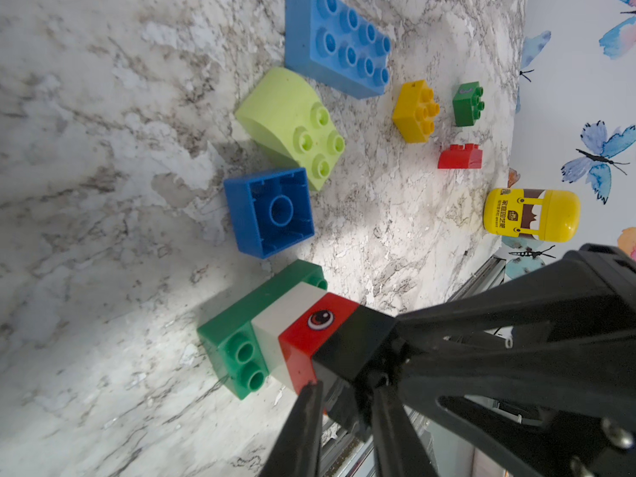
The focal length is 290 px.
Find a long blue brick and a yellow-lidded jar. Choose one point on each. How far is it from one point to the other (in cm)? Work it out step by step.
Long blue brick: pixel (338, 39), depth ~ 14.8 cm
Yellow-lidded jar: pixel (531, 214), depth ~ 43.0 cm
Offset in the image plane ~ 29.2 cm
Depth offset = 43.0 - 14.8 = 28.2 cm
Distance = sqrt(offset in the image plane**2 + depth offset**2) = sqrt(29.2**2 + 28.2**2) = 40.6 cm
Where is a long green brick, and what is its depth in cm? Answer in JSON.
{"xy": [236, 327], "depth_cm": 12.5}
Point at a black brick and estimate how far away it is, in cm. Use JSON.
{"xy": [355, 331], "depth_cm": 11.1}
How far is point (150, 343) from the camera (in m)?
0.116
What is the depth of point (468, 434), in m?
0.105
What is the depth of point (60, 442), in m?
0.099
